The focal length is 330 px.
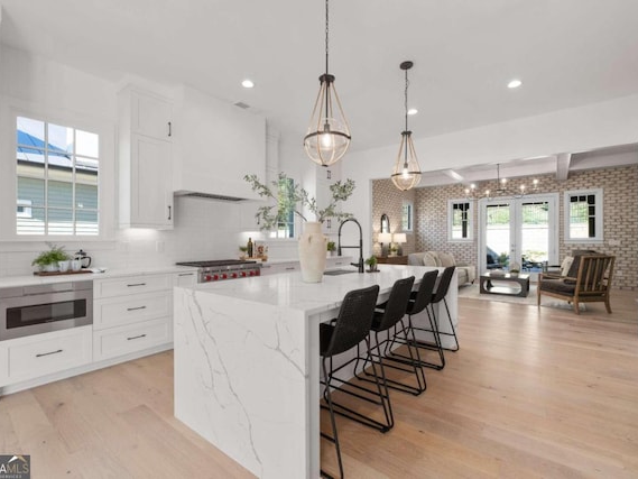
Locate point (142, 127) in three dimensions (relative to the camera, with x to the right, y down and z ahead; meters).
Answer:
(-1.96, -1.25, 3.68)

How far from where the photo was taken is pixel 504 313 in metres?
5.22

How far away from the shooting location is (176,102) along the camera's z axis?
3.92 metres

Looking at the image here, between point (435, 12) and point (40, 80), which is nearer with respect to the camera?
point (435, 12)

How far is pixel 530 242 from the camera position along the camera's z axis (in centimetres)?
885

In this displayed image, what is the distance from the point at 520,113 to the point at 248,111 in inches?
152

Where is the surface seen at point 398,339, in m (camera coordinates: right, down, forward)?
(0.85, 1.07, 3.57)

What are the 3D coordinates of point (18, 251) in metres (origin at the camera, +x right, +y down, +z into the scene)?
(-2.78, 0.11, 3.06)

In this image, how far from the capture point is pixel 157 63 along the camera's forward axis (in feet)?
11.1

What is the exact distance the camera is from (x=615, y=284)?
25.3 ft

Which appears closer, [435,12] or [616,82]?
[435,12]

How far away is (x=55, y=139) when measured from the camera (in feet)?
10.9

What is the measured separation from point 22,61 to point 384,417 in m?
4.43

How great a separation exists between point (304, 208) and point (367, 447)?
4.92 m

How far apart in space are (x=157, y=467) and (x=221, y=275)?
2.39m

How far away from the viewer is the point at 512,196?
9.08 metres

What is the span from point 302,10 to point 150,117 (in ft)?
7.02

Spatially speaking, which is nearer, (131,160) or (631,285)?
(131,160)

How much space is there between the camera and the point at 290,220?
19.7 ft

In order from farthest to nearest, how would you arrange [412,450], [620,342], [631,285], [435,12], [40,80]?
[631,285] → [620,342] → [40,80] → [435,12] → [412,450]

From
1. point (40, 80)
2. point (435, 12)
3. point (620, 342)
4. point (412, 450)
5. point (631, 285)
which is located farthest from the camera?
point (631, 285)

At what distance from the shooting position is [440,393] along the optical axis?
8.56 feet

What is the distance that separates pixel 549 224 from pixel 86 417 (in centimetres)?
994
